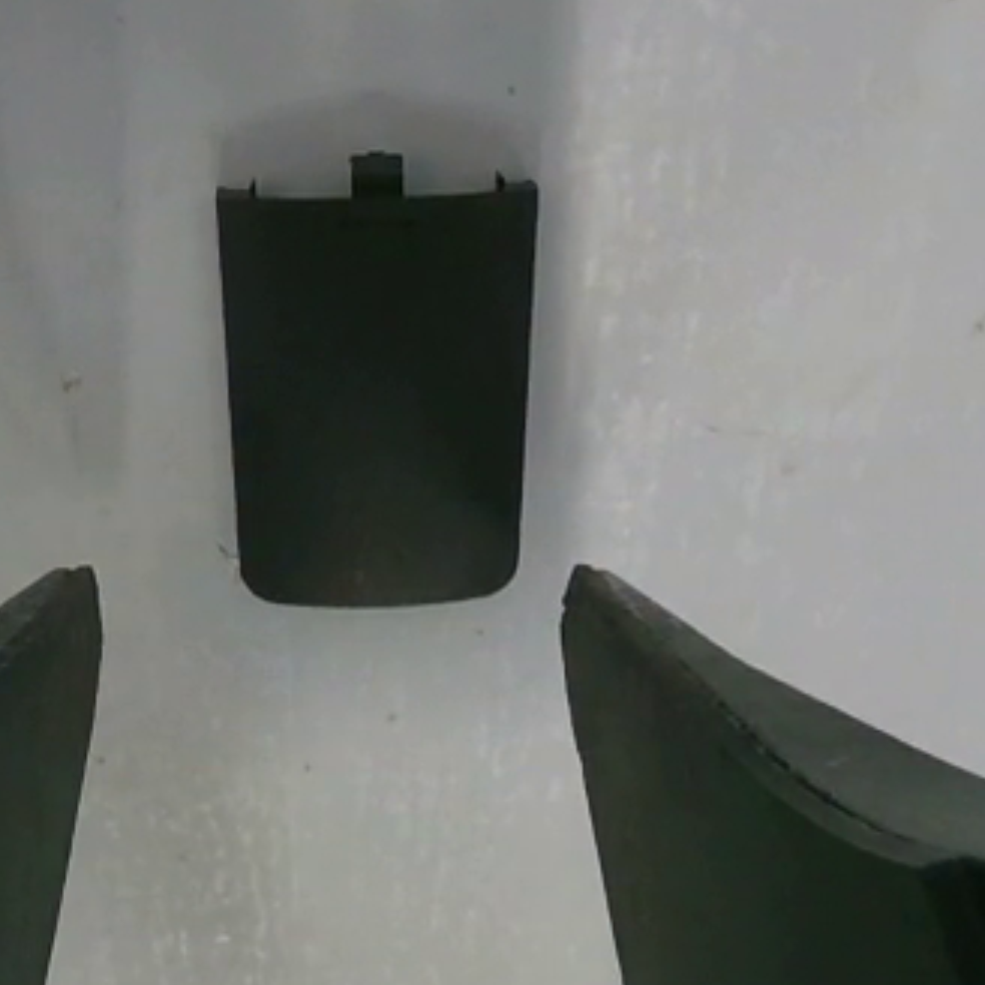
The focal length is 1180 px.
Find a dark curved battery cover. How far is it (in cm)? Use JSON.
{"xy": [373, 304], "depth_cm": 14.5}
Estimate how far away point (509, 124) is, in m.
0.141
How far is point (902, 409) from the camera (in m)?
0.159
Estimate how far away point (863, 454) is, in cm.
16.2
